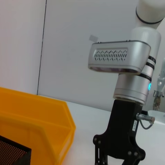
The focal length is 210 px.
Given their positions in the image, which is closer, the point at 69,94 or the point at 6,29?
the point at 6,29

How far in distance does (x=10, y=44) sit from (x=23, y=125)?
32.4cm

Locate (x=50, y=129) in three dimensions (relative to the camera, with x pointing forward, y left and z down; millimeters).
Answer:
(505, 78, 115)

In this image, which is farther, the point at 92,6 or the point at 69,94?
the point at 69,94

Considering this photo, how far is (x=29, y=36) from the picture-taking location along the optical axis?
0.71 m

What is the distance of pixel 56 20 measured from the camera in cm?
78.1

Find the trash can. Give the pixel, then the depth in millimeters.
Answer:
[19, 113], 516 millimeters

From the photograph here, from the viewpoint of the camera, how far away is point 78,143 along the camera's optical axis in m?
0.55

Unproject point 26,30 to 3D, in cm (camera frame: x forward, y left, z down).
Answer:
(68.2, 18.5, -17.0)

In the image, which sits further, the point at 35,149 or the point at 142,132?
the point at 142,132

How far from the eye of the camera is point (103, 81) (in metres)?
0.79

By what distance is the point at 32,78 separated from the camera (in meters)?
0.80

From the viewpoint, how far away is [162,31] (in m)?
2.52

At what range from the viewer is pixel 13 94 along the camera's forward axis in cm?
50.9

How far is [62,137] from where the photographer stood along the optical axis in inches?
19.66

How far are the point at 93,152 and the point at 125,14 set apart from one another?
0.47 metres

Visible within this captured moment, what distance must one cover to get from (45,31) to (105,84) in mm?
306

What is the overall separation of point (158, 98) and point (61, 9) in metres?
1.96
